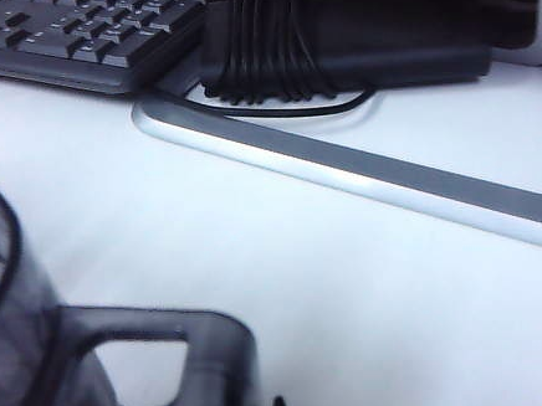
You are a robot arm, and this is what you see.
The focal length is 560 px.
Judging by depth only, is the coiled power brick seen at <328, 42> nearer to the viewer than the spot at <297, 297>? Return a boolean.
false
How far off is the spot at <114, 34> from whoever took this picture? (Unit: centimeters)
30.7 centimeters
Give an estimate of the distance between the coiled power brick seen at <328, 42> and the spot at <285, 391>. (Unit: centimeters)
17.8 centimeters
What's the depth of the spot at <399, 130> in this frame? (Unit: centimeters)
26.6 centimeters
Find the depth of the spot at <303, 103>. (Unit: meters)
0.289 meters
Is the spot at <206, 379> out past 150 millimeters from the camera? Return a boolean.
false
